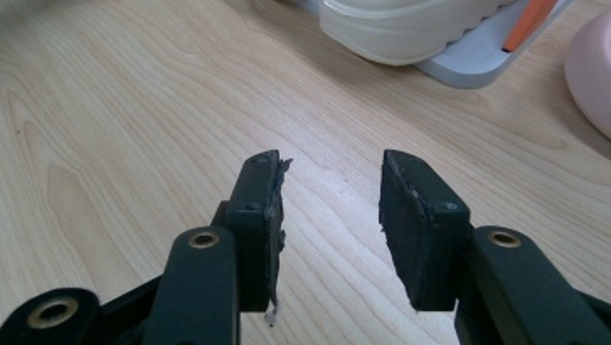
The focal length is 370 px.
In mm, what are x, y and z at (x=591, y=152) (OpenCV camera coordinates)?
(149, -11, 190)

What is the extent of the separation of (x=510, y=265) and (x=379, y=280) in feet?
0.393

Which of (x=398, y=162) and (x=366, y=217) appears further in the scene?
(x=366, y=217)

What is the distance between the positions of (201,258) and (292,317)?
124 millimetres

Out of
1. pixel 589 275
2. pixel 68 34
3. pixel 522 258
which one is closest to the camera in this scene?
pixel 522 258

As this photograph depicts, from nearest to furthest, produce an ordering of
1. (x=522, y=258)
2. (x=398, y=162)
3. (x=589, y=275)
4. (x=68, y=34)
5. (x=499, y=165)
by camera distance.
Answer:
(x=522, y=258) → (x=398, y=162) → (x=589, y=275) → (x=499, y=165) → (x=68, y=34)

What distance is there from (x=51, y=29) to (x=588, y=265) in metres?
0.445

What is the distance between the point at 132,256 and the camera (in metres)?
0.207

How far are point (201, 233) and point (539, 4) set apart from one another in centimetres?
22.2

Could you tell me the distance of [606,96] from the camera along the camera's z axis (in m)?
0.175

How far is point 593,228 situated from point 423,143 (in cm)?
8.8

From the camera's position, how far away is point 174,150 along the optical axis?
0.240 m

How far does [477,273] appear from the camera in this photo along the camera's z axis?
6.7 centimetres

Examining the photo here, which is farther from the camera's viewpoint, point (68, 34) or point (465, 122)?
point (68, 34)

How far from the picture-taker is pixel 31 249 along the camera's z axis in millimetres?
222

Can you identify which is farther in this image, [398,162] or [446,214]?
[398,162]

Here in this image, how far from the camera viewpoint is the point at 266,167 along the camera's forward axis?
0.095 m

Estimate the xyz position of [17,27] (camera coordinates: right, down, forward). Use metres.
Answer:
(-0.284, -0.143, 0.352)

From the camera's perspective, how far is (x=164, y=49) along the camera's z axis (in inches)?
11.59

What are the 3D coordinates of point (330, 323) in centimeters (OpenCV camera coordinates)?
(1.2, 7.0, 17.2)

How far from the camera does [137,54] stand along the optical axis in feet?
0.975

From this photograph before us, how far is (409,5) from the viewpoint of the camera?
7.46 inches

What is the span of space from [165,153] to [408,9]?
171 mm
